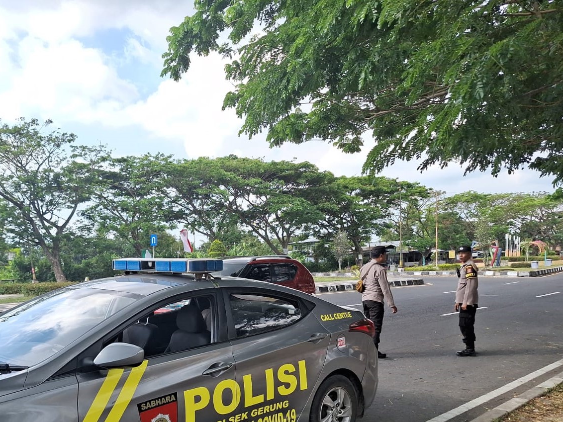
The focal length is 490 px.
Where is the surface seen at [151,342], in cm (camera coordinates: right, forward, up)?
(-78, 292, -79)

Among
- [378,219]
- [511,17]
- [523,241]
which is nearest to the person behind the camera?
[511,17]

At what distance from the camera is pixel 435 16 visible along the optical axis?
430cm

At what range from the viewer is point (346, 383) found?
379cm

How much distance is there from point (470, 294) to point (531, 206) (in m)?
56.5

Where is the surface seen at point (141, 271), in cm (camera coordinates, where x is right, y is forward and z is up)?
(-104, 361, -45)

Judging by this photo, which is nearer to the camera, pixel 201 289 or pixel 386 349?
pixel 201 289

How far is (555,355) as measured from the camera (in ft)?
24.1

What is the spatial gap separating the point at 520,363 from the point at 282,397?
4.99 metres

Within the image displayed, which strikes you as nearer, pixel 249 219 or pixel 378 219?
pixel 249 219

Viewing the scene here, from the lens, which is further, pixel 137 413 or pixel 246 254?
pixel 246 254

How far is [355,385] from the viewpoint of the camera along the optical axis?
154 inches

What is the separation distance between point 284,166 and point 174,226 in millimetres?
8847

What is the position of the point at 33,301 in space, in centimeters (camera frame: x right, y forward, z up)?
(-175, 343, -64)

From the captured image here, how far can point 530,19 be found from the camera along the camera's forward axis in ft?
15.6

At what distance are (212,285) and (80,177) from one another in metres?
27.8

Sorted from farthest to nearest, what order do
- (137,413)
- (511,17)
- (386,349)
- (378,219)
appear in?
(378,219)
(386,349)
(511,17)
(137,413)

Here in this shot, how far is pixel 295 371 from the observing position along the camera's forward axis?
341 cm

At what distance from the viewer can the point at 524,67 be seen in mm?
5049

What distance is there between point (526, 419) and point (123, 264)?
3.81 m

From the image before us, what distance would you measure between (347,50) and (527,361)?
5.07 m

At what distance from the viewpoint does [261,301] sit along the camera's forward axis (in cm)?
354

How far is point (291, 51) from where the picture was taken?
5.61 m
